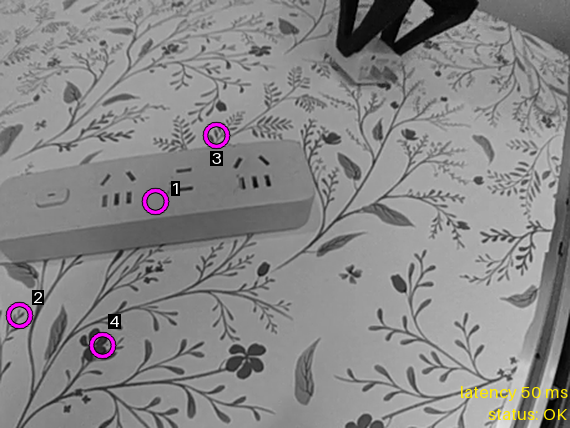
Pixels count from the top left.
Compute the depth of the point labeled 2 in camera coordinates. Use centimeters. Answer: 18.7
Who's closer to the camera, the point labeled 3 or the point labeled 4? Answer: point labeled 4
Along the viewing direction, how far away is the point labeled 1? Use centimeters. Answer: 20.1
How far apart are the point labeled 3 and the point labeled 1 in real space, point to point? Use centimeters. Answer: 8.4
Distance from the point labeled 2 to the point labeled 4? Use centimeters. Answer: 5.2
